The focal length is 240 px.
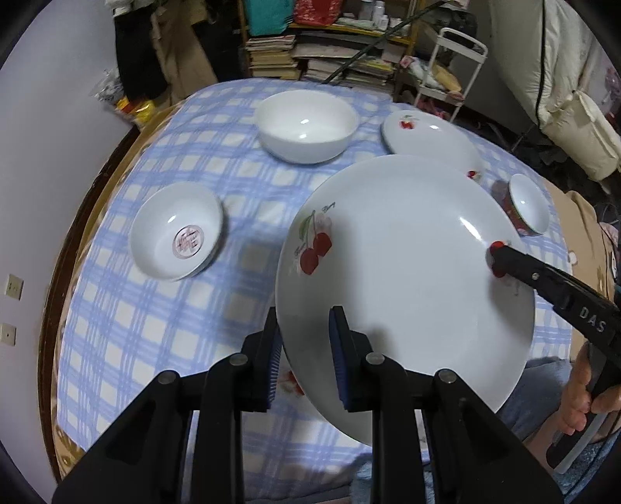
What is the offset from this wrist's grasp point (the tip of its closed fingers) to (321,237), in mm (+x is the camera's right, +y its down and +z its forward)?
(8, -44, 7)

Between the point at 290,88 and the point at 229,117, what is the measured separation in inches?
5.46

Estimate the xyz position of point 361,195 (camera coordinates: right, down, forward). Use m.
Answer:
(0.035, -0.037, 0.149)

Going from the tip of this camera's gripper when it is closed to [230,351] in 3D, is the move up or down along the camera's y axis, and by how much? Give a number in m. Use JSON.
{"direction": "down", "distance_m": 0.069}

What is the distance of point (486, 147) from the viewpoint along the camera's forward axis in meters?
0.374

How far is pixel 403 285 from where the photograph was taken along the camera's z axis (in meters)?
0.149

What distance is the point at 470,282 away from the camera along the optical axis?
14.9 cm

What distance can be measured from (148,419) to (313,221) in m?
0.121

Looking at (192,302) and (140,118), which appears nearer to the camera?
(192,302)

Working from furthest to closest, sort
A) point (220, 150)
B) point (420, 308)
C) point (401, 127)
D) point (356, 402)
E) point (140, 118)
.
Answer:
point (140, 118) > point (401, 127) > point (220, 150) > point (420, 308) > point (356, 402)

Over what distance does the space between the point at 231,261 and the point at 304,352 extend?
0.561ft

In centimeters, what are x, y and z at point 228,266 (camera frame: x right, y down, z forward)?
(-8.8, 1.6, 25.6)

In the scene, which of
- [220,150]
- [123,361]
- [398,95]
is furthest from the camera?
[398,95]

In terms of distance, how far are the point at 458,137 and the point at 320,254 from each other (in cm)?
40.7

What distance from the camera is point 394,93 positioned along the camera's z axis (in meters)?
0.868

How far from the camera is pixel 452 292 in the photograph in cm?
14.8

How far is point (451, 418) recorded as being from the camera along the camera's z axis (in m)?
0.047

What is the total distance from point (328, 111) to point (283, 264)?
0.291 m

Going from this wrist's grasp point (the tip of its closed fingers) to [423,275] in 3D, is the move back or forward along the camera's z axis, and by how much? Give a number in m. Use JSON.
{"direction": "forward", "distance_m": 0.021}

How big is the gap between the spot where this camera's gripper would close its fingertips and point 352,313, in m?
0.028

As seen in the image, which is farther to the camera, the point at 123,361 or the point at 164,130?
the point at 164,130

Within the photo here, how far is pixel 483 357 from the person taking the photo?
0.419 ft

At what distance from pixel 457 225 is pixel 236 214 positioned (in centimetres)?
23.4

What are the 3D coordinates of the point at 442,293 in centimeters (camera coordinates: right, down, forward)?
(9.5, 2.9, 14.8)

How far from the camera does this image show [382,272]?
0.150 m

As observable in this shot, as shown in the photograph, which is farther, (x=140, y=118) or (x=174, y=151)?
(x=140, y=118)

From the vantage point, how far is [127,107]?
0.648 meters
